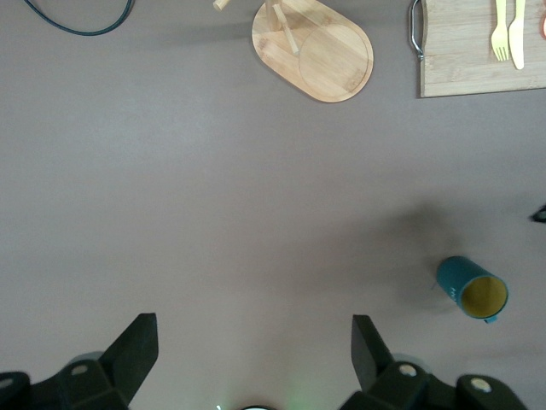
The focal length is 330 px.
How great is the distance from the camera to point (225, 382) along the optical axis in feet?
2.29

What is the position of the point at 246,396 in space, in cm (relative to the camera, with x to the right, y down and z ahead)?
(-6.2, 40.3, 70.4)

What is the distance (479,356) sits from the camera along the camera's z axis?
2.238 feet

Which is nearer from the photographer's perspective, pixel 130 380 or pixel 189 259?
pixel 130 380

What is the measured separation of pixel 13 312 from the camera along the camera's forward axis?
2.200 feet

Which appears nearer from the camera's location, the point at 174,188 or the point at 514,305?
the point at 174,188

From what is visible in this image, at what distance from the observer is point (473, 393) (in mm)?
92

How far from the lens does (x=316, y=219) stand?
2.059ft

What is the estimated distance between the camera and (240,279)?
0.65 metres

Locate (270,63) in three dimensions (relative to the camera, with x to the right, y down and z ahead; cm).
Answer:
(-0.8, -24.9, 56.5)

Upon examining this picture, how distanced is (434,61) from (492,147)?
0.19 metres

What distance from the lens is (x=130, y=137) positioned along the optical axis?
601 millimetres

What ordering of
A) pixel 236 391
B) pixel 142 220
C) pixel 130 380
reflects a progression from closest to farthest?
pixel 130 380, pixel 142 220, pixel 236 391

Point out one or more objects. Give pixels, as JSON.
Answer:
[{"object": "cup", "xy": [473, 289]}]

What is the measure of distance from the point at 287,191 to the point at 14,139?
0.51 m

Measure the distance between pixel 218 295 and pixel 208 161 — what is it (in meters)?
0.27

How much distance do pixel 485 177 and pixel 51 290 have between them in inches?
34.34

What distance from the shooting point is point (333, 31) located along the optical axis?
0.56 metres
